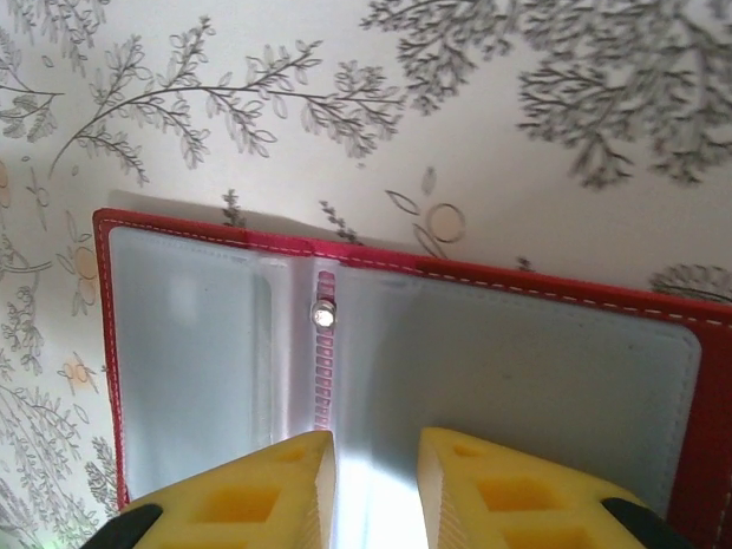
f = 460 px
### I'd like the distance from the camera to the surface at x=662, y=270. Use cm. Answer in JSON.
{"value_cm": 7.0}

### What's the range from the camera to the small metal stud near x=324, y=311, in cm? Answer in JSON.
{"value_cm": 10.0}

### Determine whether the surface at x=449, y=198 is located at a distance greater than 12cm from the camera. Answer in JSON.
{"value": false}

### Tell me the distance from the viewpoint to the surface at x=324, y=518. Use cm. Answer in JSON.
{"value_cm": 7.6}

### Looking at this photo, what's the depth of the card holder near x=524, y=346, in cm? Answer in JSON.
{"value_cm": 8.1}

